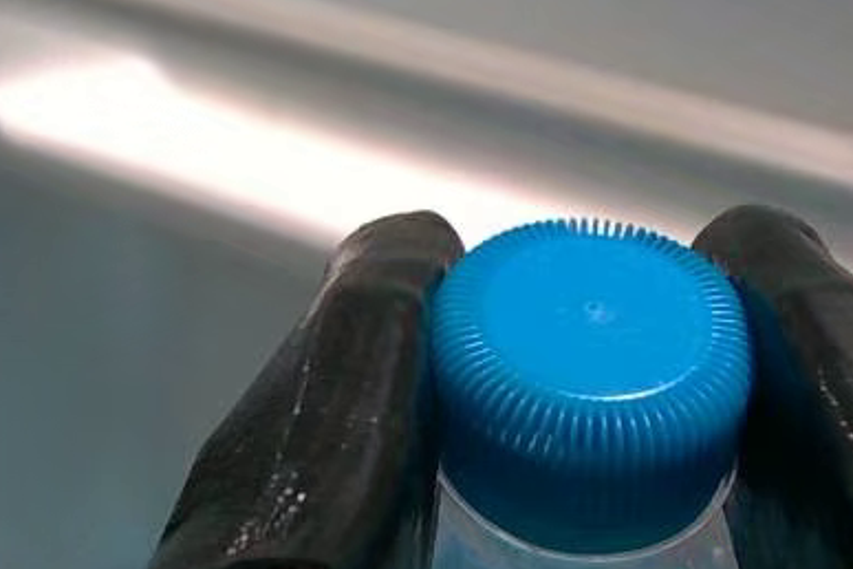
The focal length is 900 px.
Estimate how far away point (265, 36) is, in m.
0.206
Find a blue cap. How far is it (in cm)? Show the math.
Pixel: (591, 347)
Edges: (591, 221), (591, 552)
Size in the image = 552 − 221 = 331 px
True size ≈ 3.0 cm
Distance = focal length × true size / size in the image = 900 × 3.0 / 331 = 8.2 cm
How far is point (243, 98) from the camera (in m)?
0.218
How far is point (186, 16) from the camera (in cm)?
21.1
